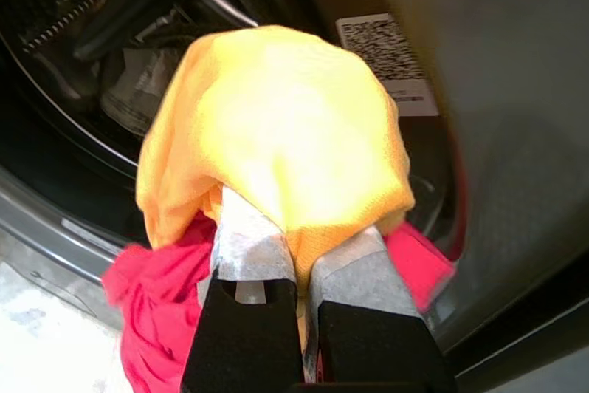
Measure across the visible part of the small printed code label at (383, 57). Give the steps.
True span ≈ 5.3 cm
Opposite edges: (359, 16), (417, 115)
Span in pixels = √((417 − 359)² + (115 − 16)²) = 115 px
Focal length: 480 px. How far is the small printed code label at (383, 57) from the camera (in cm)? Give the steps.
Depth = focal length × true span ÷ span in pixels = 480 × 5.3 ÷ 115 = 22.1 cm
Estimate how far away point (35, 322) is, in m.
0.84
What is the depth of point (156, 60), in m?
0.56
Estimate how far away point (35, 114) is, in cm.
54.5
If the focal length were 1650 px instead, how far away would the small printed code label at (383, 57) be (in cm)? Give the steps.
Depth = focal length × true span ÷ span in pixels = 1650 × 5.3 ÷ 115 = 76.0 cm
